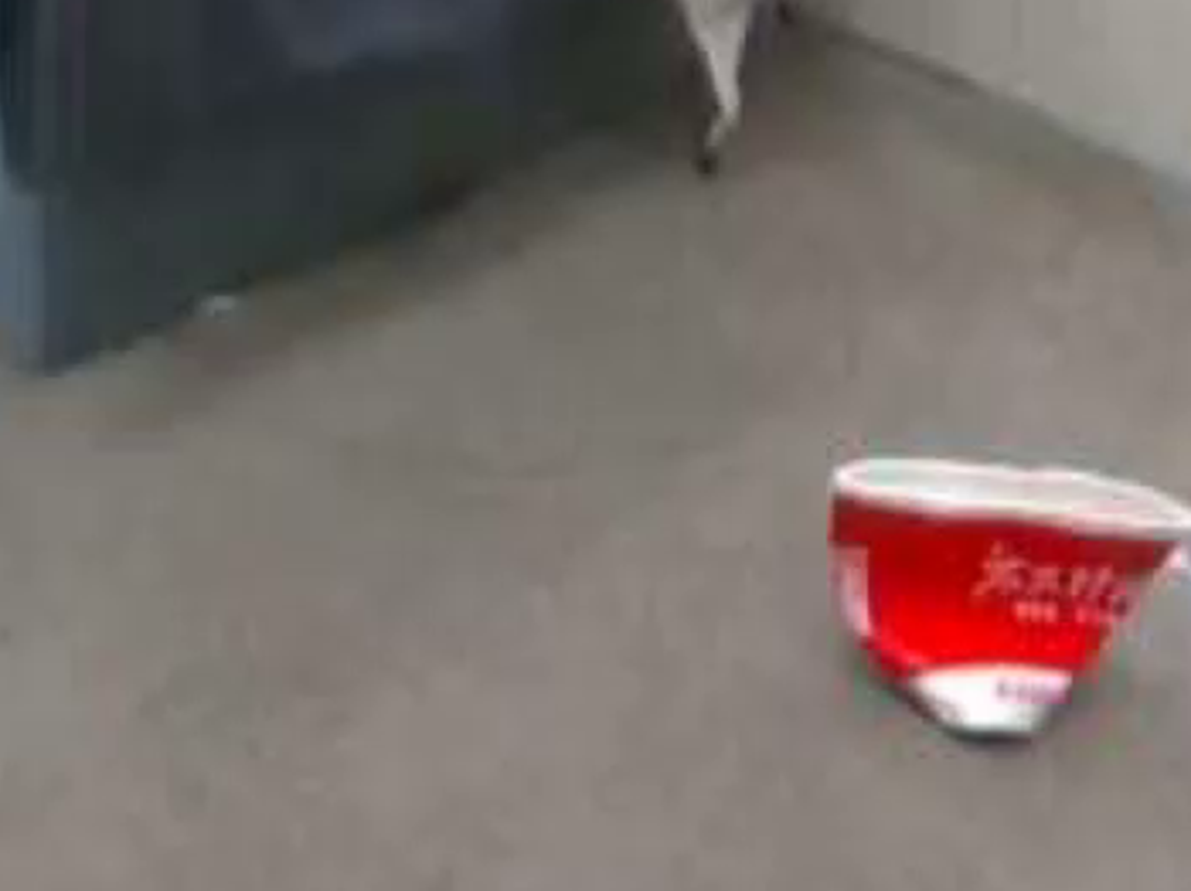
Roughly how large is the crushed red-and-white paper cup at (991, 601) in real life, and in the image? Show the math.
Physical size ~ 13.2 cm
Endpoints: (834, 589), (1132, 612)
Size in the image = sqrt((1132 - 834)**2 + (612 - 589)**2) = 299 px
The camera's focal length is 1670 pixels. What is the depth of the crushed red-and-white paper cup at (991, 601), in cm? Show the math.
Distance = focal length * physical size / size in the image = 1670 * 13.2 / 299 = 73.7 cm
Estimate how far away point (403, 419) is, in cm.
86.9
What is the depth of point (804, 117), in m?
1.23
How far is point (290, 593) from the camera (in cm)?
75.5
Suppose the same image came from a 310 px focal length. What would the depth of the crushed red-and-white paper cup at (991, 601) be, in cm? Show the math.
Distance = focal length * physical size / size in the image = 310 * 13.2 / 299 = 13.7 cm
